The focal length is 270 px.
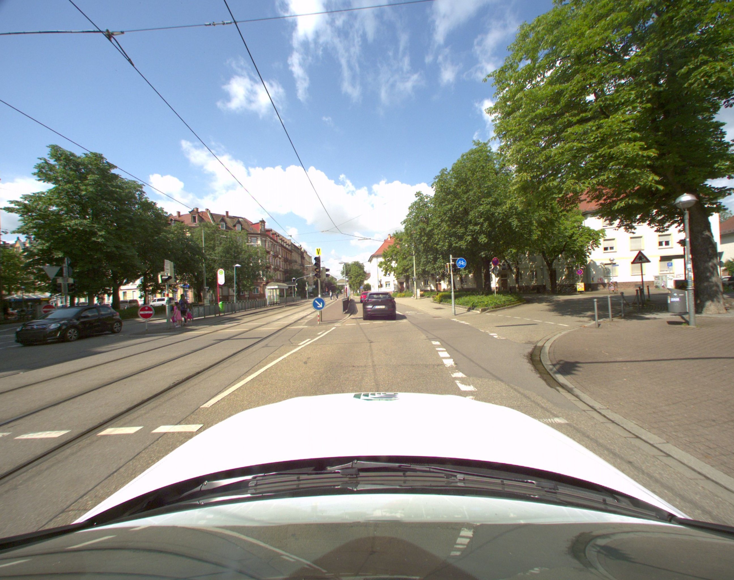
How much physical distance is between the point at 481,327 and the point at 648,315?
6.87 metres

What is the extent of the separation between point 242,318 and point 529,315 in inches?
699

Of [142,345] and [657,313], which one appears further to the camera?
[657,313]

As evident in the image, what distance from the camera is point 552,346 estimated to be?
6.78 meters

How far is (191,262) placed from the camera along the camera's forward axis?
30.6m

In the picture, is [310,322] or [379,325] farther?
[310,322]

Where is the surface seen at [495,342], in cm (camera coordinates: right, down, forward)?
(334, 146, 745)

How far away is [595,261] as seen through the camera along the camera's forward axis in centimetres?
3487

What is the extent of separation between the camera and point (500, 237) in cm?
2023

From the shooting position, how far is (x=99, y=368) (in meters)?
6.28

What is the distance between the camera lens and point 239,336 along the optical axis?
33.7 ft

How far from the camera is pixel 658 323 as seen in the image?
8.63m

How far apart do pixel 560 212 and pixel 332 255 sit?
34.5 ft

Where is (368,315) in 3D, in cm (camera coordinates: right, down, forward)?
(-21, 144, 1447)

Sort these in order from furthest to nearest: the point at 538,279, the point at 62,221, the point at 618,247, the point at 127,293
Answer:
1. the point at 127,293
2. the point at 538,279
3. the point at 618,247
4. the point at 62,221

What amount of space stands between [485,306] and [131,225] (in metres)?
28.8

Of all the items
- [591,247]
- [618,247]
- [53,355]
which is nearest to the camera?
[53,355]

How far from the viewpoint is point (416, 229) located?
22541 millimetres

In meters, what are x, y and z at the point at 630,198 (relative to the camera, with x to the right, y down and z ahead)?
(7.30, -2.50, 7.76)

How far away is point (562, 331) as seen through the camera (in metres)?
8.71

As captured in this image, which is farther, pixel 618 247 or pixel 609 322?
pixel 618 247

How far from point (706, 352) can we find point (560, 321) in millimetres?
5521

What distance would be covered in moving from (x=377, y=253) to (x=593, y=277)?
4448cm
